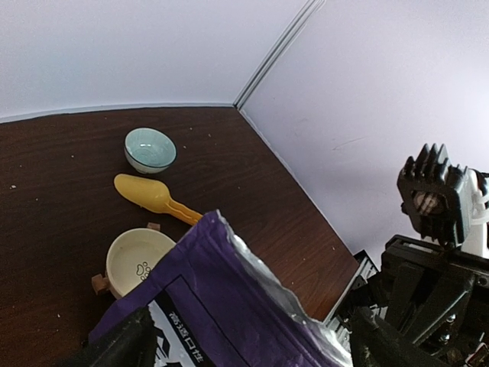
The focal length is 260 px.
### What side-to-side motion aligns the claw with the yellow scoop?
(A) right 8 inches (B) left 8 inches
(B) left 8 inches

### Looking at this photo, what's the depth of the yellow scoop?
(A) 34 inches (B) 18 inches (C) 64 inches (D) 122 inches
(B) 18 inches

